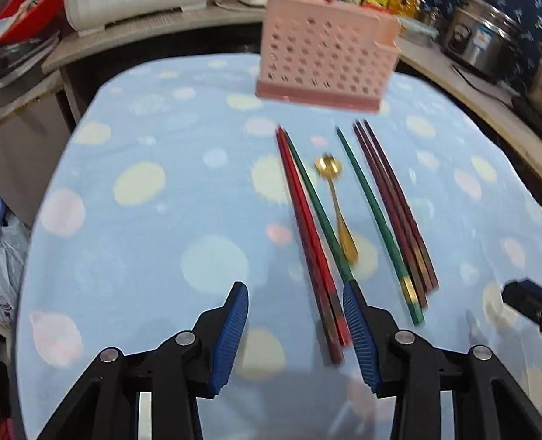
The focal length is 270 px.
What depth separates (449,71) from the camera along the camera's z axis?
0.509 metres

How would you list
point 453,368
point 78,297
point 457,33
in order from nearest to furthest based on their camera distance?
point 453,368 → point 78,297 → point 457,33

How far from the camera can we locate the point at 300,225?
0.215m

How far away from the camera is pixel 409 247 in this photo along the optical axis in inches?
8.21

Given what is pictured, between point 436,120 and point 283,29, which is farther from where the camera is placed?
point 436,120

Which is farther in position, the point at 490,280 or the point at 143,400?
the point at 490,280

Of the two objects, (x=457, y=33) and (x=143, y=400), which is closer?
(x=143, y=400)

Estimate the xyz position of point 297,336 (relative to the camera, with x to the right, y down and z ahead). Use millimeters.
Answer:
(16, 76, 163)

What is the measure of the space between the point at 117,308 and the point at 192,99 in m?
0.275

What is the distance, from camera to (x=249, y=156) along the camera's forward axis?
0.860ft

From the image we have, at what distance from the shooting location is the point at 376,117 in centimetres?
33.9

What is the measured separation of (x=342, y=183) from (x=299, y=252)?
9.1cm

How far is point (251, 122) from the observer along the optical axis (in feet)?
0.979

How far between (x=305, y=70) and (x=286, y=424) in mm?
362

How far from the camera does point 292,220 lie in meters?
0.219

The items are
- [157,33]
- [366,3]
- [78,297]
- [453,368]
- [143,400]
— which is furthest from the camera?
[366,3]

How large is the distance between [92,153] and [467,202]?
433 millimetres

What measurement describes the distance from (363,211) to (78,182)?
278 mm

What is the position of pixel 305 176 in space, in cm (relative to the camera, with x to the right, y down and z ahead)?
(3.2, -4.1, 24.9)

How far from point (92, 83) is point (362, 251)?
0.665 m

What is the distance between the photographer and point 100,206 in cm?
20.9

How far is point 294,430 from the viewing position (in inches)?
4.92

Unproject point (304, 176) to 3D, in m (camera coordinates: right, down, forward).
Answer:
(0.031, -0.041, 0.249)
